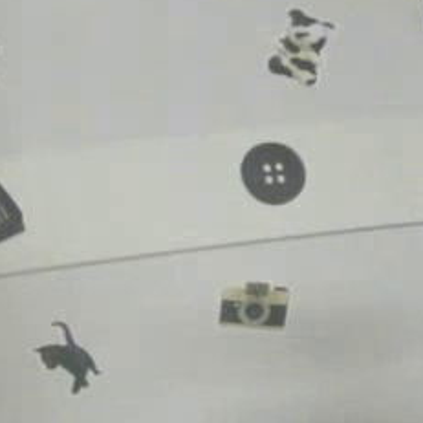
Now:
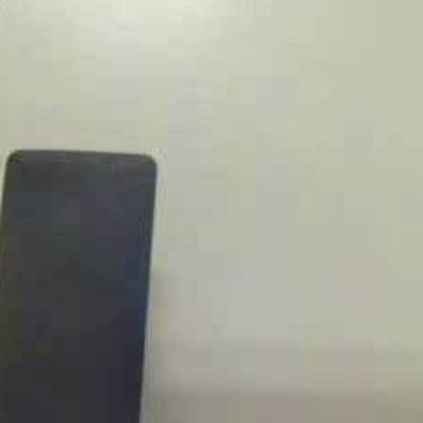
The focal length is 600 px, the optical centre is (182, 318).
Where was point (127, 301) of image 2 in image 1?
moved
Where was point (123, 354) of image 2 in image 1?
moved
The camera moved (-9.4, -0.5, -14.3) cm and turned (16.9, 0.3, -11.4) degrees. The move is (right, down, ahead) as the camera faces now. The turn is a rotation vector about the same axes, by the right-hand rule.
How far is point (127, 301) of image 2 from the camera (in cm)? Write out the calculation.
Same point in image 1: it moved, so can't triangulate
Estimated depth ~ 9.1 cm
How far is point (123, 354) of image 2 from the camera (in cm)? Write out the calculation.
Same point in image 1: it moved, so can't triangulate
Estimated depth ~ 9.2 cm
